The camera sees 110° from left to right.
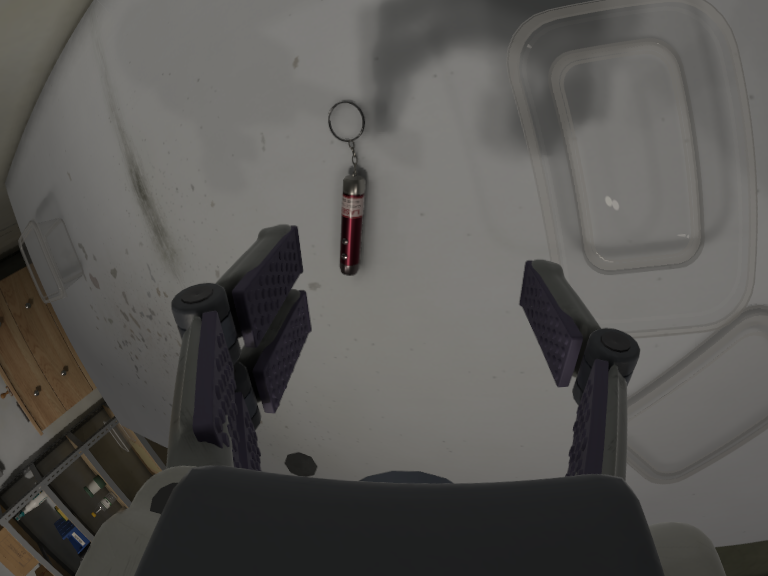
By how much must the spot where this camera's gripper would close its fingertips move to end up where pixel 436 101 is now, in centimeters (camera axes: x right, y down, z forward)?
(1.9, -10.7, 7.0)

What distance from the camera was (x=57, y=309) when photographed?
728 millimetres

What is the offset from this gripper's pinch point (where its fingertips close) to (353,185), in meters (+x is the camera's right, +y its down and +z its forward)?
(-0.028, -0.066, 0.103)

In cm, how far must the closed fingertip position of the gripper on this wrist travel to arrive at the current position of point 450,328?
14.2

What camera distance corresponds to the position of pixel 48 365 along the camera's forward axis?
153.8cm

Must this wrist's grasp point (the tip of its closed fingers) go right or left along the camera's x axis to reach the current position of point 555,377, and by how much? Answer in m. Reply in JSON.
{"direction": "right", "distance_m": 0.039}

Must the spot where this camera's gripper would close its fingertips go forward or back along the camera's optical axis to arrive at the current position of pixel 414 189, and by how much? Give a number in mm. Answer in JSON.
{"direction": "forward", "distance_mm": 101}

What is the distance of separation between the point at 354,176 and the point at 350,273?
0.066 m

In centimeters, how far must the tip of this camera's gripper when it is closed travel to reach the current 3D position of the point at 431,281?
12.8

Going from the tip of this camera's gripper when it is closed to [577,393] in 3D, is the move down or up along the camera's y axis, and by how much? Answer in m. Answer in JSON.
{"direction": "down", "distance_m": 0.025}

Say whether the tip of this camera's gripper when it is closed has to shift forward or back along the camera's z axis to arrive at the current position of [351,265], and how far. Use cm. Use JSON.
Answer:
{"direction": "forward", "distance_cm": 13.2}

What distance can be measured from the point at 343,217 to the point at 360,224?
0.039 ft

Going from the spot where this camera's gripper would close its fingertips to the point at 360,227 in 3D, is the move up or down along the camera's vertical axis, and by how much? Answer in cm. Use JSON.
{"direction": "up", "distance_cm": 4.3}

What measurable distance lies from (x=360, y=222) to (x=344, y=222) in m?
0.010

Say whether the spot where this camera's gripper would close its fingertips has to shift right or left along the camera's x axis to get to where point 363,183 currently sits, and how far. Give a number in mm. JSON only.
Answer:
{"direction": "left", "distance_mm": 22}

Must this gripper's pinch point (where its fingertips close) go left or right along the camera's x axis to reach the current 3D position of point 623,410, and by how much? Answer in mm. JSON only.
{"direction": "right", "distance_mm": 44}

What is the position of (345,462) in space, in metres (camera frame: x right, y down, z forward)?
(-0.042, 0.192, 0.409)

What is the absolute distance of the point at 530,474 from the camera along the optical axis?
0.984 feet

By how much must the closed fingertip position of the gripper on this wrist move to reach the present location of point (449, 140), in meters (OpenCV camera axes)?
(0.027, -0.086, 0.078)

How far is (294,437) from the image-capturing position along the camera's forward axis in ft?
1.415
